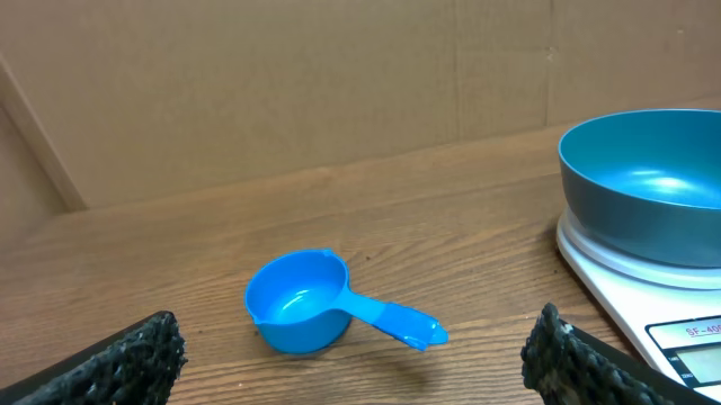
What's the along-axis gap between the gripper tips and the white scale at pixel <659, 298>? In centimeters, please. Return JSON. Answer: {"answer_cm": 13.0}
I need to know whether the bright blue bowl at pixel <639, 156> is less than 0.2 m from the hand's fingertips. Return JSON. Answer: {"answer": false}
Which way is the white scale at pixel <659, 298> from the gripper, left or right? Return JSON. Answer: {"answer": "right"}
